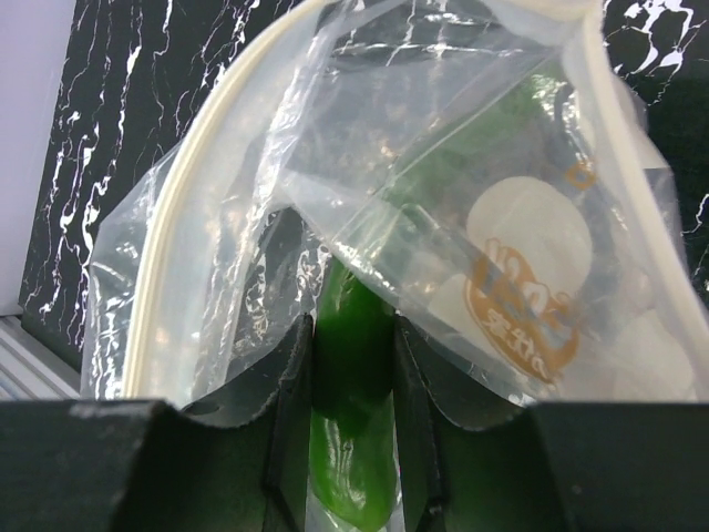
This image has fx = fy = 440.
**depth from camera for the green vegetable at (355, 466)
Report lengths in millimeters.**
127 mm

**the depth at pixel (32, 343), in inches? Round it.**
20 in

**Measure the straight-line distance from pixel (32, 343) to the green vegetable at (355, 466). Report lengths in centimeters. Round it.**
53 cm

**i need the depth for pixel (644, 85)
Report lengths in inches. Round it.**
9 in

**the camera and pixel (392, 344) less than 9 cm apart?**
No

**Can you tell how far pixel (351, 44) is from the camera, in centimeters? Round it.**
27 cm

